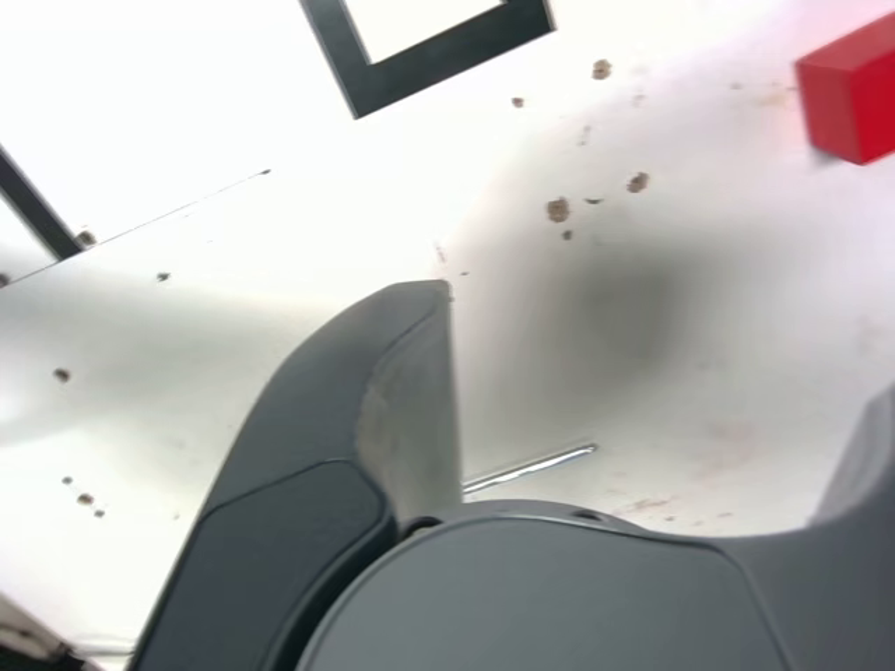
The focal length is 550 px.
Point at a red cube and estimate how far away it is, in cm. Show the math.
Pixel: (852, 91)
Opposite edges: (844, 35), (844, 160)
Size in the image = 160 - 35 = 125 px
Physical size ~ 5.0 cm
Depth = focal length * physical size / size in the image = 550 * 5.0 / 125 = 22.0 cm
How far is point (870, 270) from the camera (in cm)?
28.2
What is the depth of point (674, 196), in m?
0.267
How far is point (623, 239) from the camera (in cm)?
28.0
